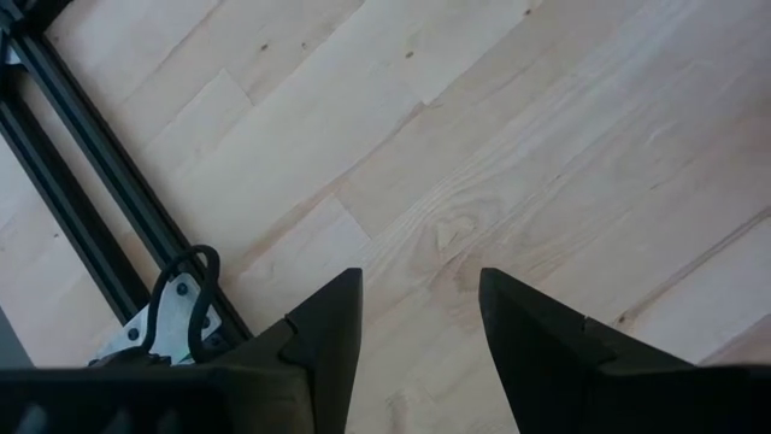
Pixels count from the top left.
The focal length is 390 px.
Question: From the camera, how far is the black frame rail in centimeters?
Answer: 33.4

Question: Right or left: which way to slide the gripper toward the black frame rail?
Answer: left

